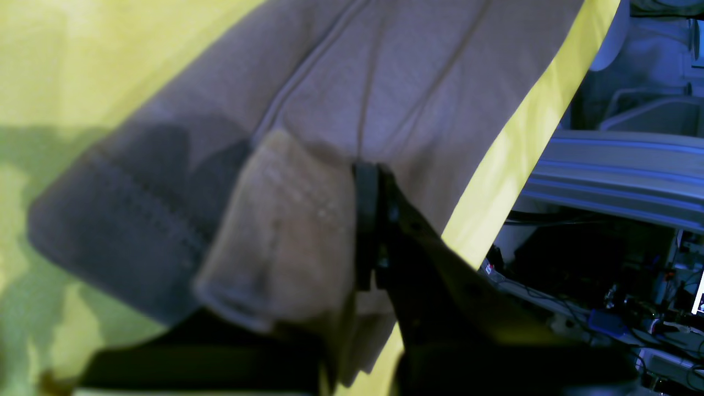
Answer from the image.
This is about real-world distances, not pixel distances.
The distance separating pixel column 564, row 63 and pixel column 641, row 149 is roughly 12.9 cm.
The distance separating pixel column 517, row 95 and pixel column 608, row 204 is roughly 19.6 cm.
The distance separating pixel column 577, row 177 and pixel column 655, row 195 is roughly 5.9 cm.
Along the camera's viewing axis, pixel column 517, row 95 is 18.2 cm out.
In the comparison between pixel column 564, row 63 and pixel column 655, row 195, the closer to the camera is pixel column 564, row 63.
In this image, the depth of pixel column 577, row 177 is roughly 28.9 cm.
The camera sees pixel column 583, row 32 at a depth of 22.6 cm.
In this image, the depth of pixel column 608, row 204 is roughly 29.1 cm.
